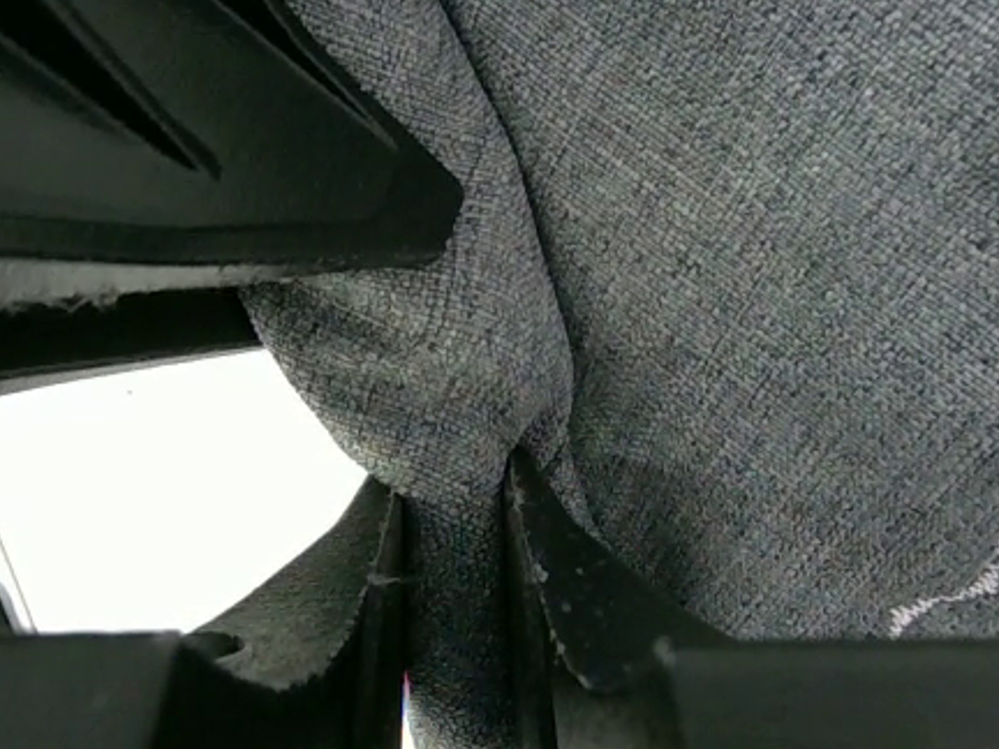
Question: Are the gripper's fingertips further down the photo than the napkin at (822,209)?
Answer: yes

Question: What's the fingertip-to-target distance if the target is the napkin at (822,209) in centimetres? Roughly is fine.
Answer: ~7 cm

